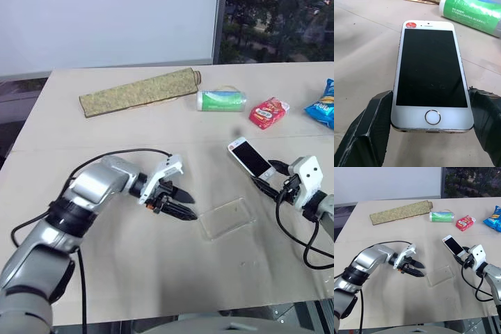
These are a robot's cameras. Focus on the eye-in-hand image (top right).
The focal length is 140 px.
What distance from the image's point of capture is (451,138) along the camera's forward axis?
121 mm

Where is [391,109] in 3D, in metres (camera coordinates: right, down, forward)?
(-0.017, 0.017, 0.091)

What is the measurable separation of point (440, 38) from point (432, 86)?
6.0 centimetres

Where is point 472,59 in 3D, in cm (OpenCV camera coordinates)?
(8.4, -3.6, 20.6)

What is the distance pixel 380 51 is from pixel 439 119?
0.149 m

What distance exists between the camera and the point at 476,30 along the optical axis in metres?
0.266

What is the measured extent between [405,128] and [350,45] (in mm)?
176

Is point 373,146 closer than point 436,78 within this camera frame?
Yes

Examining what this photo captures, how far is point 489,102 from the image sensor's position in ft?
0.239

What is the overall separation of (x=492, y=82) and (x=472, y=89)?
0.306 ft

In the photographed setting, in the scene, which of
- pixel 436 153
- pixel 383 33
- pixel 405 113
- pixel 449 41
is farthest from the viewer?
pixel 383 33

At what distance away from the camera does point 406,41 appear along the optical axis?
13.3 cm

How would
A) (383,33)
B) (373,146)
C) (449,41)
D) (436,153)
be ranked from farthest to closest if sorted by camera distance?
(383,33) > (449,41) > (436,153) > (373,146)

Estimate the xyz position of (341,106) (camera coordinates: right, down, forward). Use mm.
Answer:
(-76, 23, 135)

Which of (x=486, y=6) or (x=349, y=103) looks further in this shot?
(x=486, y=6)

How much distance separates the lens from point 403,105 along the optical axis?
0.092m

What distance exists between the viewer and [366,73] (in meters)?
0.169

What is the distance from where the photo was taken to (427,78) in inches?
4.22

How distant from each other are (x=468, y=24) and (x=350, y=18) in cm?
23.0

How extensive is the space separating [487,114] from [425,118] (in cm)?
3.6

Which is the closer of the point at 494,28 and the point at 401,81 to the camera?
the point at 401,81

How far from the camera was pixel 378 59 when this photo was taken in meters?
0.188

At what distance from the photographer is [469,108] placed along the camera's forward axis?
0.093 metres
